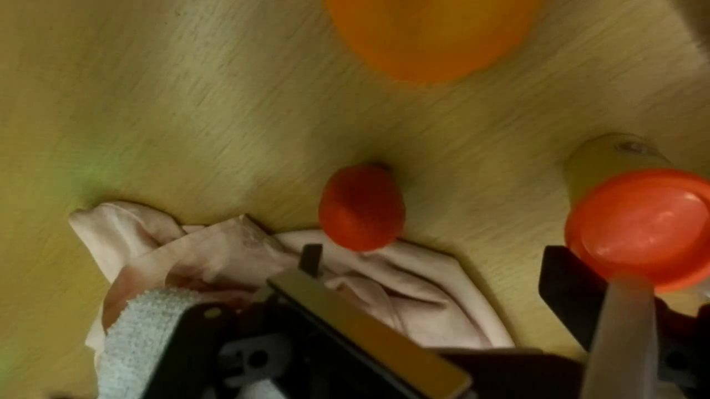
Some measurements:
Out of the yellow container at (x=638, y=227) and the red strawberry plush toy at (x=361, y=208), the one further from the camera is the red strawberry plush toy.
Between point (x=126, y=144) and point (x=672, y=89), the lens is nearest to point (x=672, y=89).
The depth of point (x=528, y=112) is 185 mm.
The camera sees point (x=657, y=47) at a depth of 159 mm.
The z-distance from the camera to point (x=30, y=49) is 243 mm.
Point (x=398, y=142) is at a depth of 210 mm.
